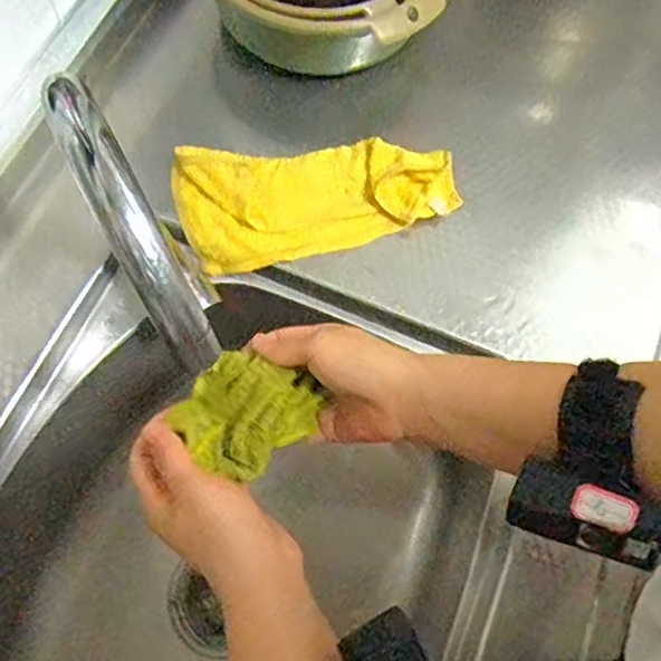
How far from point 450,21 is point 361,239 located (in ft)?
1.238

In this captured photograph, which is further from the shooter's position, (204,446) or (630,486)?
(204,446)

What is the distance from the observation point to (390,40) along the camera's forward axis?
1.860ft

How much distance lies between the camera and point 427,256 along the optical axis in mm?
567

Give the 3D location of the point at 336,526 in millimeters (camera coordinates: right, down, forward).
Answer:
(6, 194, 644)

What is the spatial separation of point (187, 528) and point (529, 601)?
0.282m

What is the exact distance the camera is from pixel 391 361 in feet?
1.305

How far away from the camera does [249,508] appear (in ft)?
1.204

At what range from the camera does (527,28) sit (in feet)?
2.532

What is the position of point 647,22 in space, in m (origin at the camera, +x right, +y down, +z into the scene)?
(0.354, -0.344, 0.727)

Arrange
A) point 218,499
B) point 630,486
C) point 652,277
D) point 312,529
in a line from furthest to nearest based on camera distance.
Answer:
point 312,529
point 652,277
point 218,499
point 630,486

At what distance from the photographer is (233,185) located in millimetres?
571

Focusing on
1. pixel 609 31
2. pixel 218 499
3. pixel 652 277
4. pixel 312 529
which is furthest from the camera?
pixel 609 31

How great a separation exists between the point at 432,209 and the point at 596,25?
14.47 inches

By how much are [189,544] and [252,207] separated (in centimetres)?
31.0

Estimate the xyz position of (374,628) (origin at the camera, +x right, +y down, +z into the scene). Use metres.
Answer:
(0.022, 0.151, 0.329)

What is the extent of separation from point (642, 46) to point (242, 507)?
700 mm

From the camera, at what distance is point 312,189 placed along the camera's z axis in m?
0.585

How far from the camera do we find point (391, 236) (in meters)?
0.572

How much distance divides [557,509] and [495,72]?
0.641 meters

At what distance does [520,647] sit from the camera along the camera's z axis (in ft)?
1.582

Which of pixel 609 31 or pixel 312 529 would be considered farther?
pixel 609 31

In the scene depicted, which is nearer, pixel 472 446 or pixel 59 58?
pixel 472 446
